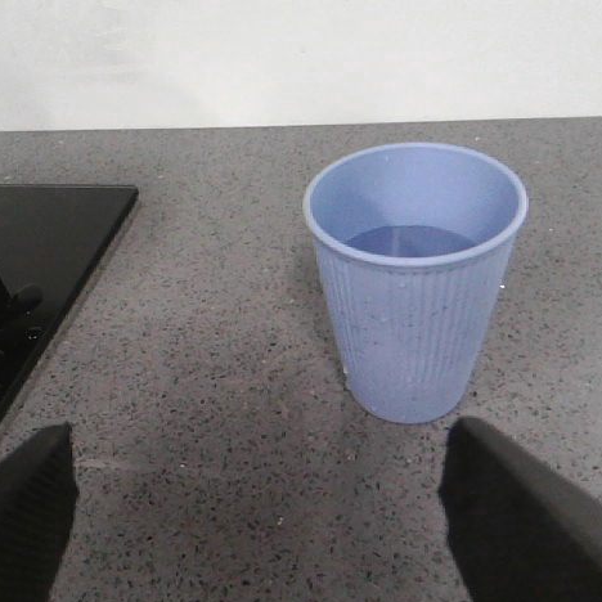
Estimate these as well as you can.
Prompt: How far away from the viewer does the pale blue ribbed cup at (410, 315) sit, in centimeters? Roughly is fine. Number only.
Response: 23

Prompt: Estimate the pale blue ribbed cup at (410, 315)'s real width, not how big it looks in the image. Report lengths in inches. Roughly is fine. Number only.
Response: 3

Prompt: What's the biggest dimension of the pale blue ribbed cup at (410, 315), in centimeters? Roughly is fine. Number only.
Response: 12

